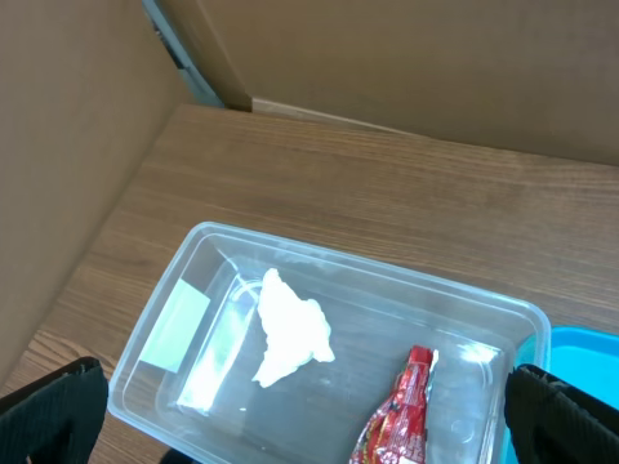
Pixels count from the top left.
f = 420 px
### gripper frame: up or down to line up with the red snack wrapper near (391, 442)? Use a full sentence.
In gripper coordinates, pointing straight at the red snack wrapper near (391, 442) requires the gripper to move down.

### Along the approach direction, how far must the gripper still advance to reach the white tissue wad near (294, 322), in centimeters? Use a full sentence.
Counting only the direction the gripper points, the white tissue wad near (294, 322) is ahead of the jaw tips by 24.6 cm.

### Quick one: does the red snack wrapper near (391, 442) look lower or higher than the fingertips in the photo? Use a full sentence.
In the photo, the red snack wrapper near (391, 442) appears lower than the fingertips.

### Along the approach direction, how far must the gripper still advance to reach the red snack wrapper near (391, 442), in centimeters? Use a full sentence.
Counting only the direction the gripper points, the red snack wrapper near (391, 442) is ahead of the jaw tips by 16.3 cm.

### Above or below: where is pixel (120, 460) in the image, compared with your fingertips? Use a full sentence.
In the image, pixel (120, 460) is below the fingertips.

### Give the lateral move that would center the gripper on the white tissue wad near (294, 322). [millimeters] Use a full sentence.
With respect to the gripper tips, the lateral displacement of the white tissue wad near (294, 322) is 12 mm left.

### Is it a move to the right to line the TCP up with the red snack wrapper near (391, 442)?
Yes.

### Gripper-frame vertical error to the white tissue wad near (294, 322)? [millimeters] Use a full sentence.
The gripper's vertical error to the white tissue wad near (294, 322), expressed in its own frame, is 176 mm down.

